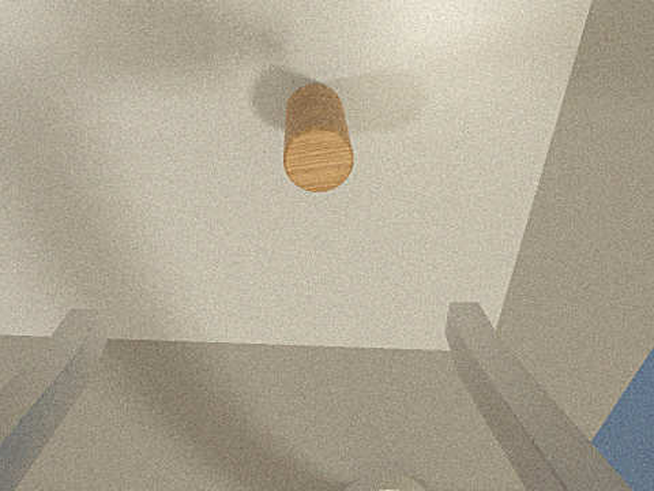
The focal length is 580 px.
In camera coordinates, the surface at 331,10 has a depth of 0.338 metres.
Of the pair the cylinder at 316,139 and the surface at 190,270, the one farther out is the surface at 190,270.
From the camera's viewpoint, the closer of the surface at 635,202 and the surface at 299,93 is the surface at 299,93.
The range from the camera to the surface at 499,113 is 0.375 metres.
